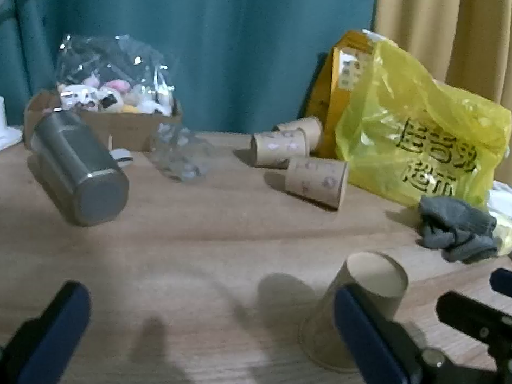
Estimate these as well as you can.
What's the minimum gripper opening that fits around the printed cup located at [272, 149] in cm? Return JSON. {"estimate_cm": 5.7}
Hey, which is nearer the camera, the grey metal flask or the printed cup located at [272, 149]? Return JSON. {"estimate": "grey metal flask"}
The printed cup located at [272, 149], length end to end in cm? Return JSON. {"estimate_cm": 9.3}
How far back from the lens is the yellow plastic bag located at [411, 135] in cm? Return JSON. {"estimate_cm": 49.2}
